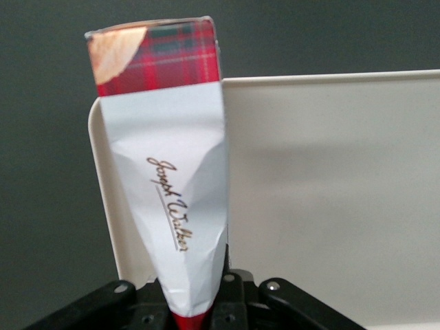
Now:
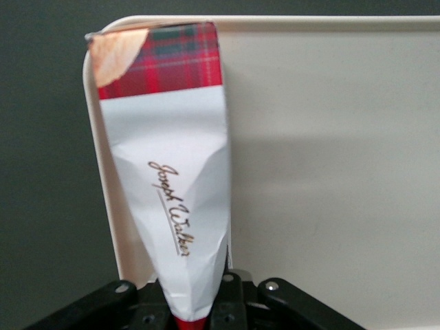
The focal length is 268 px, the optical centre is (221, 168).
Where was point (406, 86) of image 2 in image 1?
[343, 124]
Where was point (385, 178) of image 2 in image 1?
[334, 197]
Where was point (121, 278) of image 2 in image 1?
[120, 278]
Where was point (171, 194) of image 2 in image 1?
moved
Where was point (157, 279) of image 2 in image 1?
on the gripper
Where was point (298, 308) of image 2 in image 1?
on the gripper
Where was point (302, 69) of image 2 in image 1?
[257, 113]
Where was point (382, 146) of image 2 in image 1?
[329, 171]
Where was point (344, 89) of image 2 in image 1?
[292, 127]
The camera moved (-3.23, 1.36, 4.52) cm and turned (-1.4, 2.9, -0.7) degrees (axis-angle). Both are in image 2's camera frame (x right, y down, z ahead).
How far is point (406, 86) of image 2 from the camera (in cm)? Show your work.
In image 1: (343, 124)
Lens distortion: small
Corrected for the turn = (343, 124) rotated by (1.4, -2.9, 0.7) degrees = (328, 120)
Shift in x = 328 - 406 = -78 px
Pixels from centre = 328 - 221 = 107 px
Depth = (focal length * move right - pixels from centre * move ahead) / shift = (268 * (-3.23) - 107 * 4.52) / (-78) = (-865.64 - 483.64) / (-78) = -1349.28 / (-78) = 17.3 cm
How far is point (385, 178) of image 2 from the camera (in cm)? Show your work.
In image 1: (334, 197)
Lens distortion: small
Corrected for the turn = (334, 197) rotated by (1.4, -2.9, 0.7) degrees = (318, 191)
Shift in x = 318 - 385 = -67 px
Pixels from centre = 318 - 221 = 97 px
Depth = (focal length * move right - pixels from centre * move ahead) / shift = (268 * (-3.23) - 97 * 4.52) / (-67) = (-865.64 - 438.44) / (-67) = -1304.08 / (-67) = 19.5 cm
